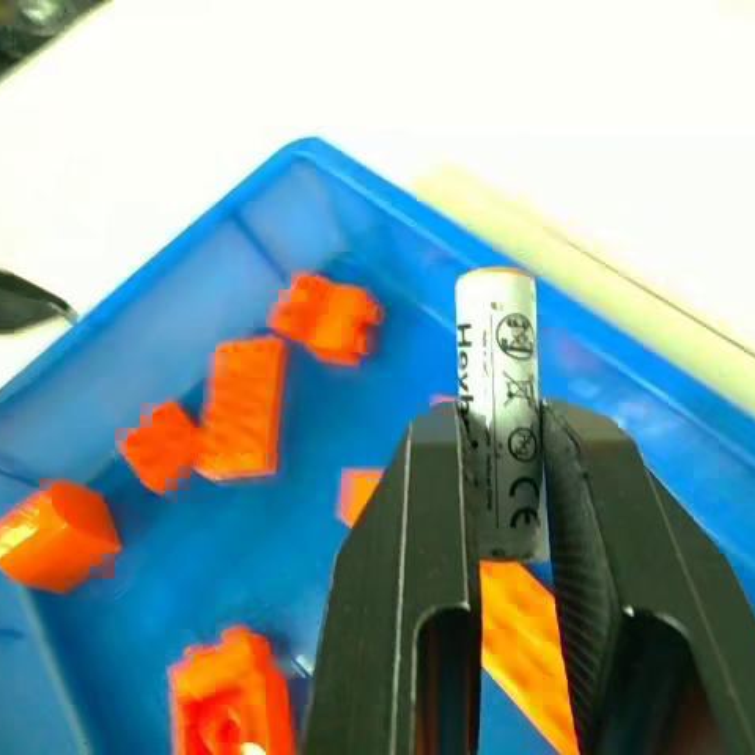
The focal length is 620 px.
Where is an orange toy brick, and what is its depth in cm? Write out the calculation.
Location: (47, 543)
Opposite edges: (25, 499), (84, 579)
Span in the image = √((84 − 25)² + (579 − 499)²) = 99 px
True span ≈ 4.0 cm
Depth = focal length × true span ÷ span in the image = 620 × 4.0 ÷ 99 = 25.1 cm
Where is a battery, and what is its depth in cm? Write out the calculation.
Location: (496, 298)
Opposite edges: (492, 267), (506, 558)
Span in the image = √((506 − 492)² + (558 − 267)²) = 291 px
True span ≈ 4.5 cm
Depth = focal length × true span ÷ span in the image = 620 × 4.5 ÷ 291 = 9.6 cm
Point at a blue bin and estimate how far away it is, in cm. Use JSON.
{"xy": [19, 669], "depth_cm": 22.2}
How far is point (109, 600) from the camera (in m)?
0.24
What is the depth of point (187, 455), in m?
0.26
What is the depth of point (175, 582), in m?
0.24
